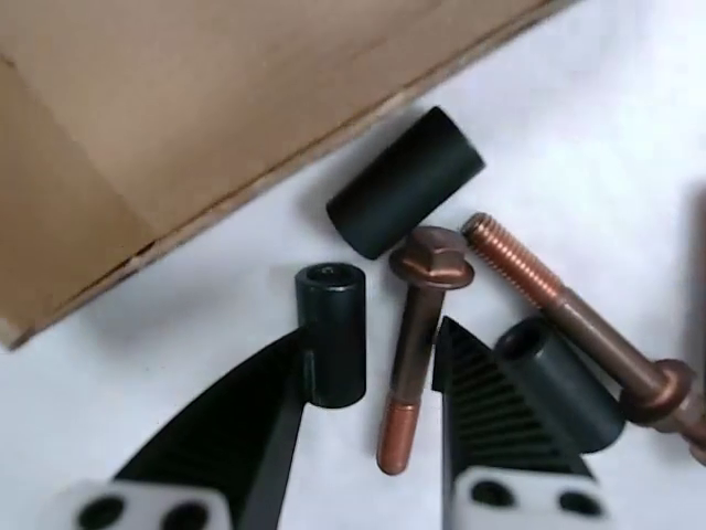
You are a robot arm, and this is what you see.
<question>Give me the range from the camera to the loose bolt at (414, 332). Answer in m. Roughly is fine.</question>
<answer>0.13 m.</answer>
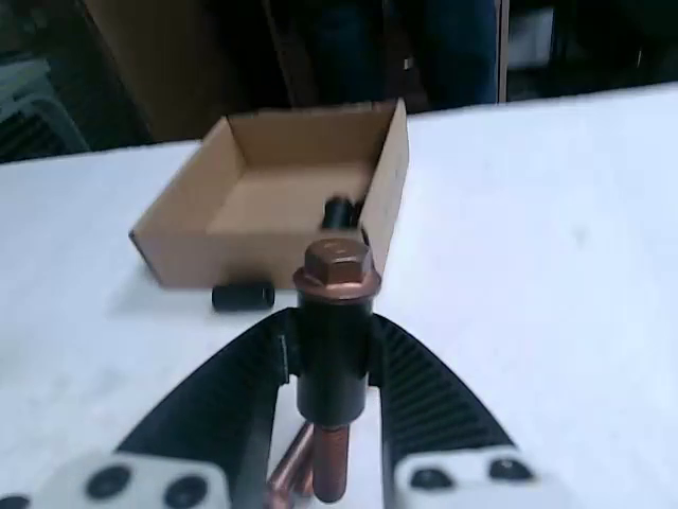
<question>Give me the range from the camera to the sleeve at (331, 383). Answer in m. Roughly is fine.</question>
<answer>0.13 m.</answer>
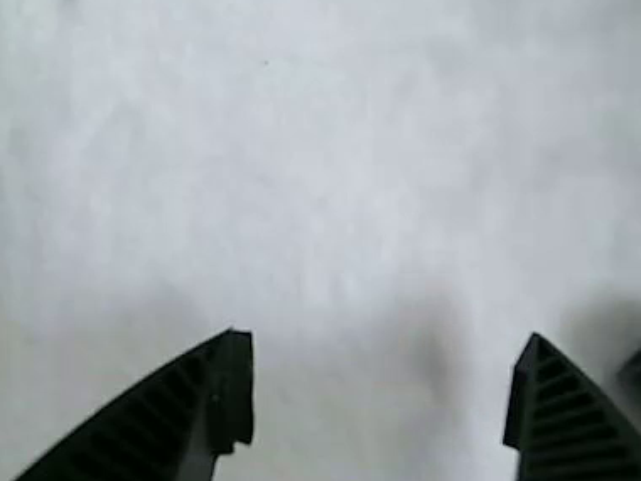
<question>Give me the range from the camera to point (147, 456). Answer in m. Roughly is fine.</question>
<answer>0.10 m.</answer>
